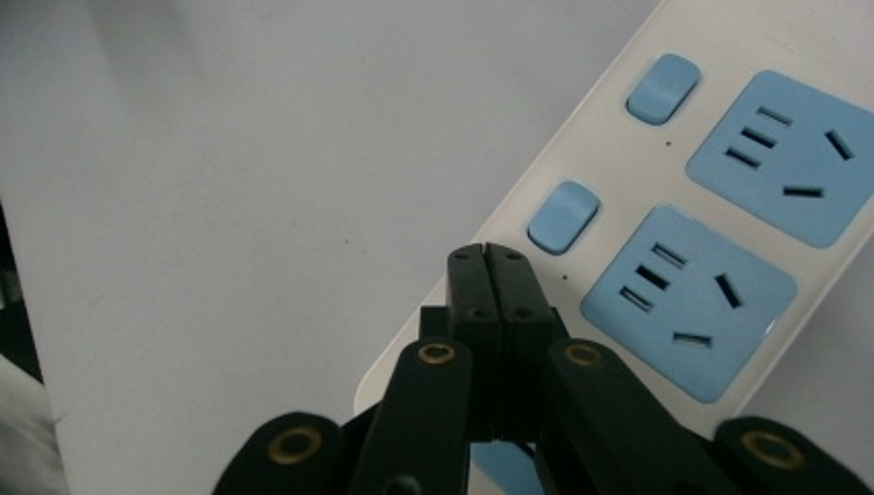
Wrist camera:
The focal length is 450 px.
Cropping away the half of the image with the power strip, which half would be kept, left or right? Left
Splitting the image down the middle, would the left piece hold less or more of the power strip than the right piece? Less
